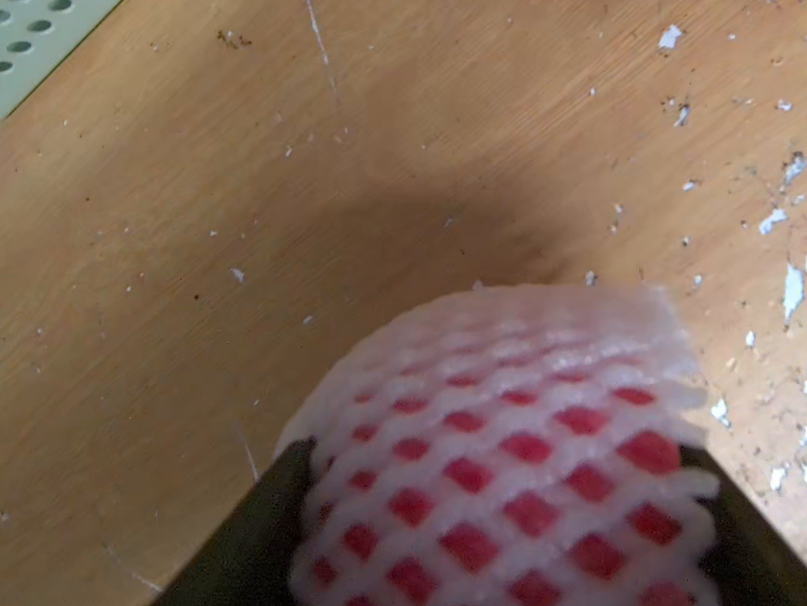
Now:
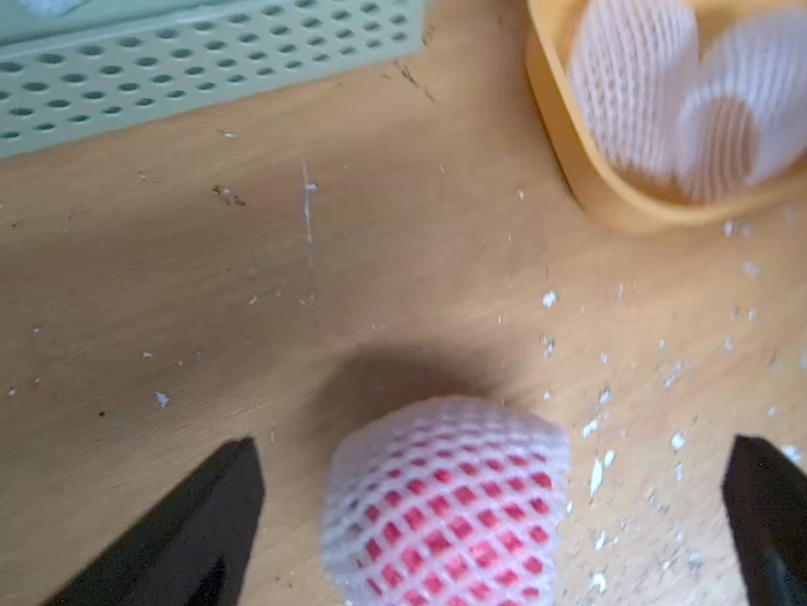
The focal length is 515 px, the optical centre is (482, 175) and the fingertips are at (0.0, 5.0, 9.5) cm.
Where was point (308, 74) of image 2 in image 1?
out of view
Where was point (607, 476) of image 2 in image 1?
out of view
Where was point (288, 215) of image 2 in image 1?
[296, 39]
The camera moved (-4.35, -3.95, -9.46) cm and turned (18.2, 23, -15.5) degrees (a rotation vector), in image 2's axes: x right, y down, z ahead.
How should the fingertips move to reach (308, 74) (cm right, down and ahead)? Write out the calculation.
Same point in image 1: out of view, so can't triangulate
Depth by eye ≈ 28.9 cm
Right of the camera ≈ -9.8 cm
Down from the camera ≈ -5.3 cm
Offset = (right, down, depth) - fingertips = (-9.8, -5.3, 28.9) - (0.0, 5.0, 9.5) = (-9.8, -10.3, 19.4) cm
Between the fingers? no
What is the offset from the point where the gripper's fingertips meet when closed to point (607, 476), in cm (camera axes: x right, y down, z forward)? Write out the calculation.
Same point in image 1: out of view, so can't triangulate
Depth by eye ≈ 24.8 cm
Right of the camera ≈ 6.0 cm
Down from the camera ≈ 13.6 cm
Offset = (right, down, depth) - fingertips = (6.0, 13.6, 24.8) - (0.0, 5.0, 9.5) = (6.0, 8.6, 15.3) cm
Between the fingers? no
